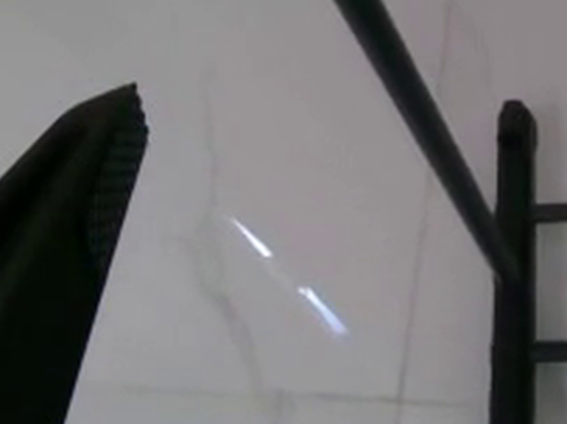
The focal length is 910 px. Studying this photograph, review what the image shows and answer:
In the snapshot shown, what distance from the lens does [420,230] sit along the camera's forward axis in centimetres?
96.1

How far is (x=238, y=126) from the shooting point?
3.681 ft

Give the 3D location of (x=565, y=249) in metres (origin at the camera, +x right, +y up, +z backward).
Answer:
(0.282, -0.039, -0.883)

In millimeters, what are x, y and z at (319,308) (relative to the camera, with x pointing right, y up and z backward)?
(41, -101, -968)

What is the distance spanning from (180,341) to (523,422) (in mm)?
388

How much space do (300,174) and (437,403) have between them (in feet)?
1.04

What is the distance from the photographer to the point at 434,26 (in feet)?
3.53

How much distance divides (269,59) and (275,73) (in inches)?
0.97

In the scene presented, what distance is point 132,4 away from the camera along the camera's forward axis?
1292 mm

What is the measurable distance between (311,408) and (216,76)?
45.8 cm

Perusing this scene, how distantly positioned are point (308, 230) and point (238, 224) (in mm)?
87

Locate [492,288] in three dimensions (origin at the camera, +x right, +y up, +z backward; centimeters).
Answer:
(21.1, -7.8, -89.8)

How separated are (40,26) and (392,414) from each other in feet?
2.59

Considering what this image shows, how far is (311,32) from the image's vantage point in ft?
3.76

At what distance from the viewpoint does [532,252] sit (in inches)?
35.21

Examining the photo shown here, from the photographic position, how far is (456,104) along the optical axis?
101.1cm

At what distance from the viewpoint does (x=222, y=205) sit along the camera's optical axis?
3.538 feet

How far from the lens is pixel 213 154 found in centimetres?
111.6
